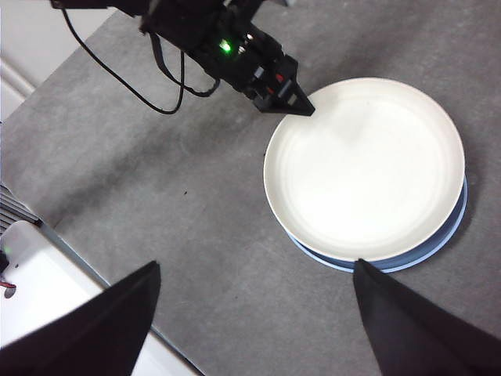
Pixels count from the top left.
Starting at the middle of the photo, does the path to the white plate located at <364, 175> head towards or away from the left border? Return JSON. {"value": "away from"}
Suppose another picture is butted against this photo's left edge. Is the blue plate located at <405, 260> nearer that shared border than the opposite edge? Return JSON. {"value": "no"}
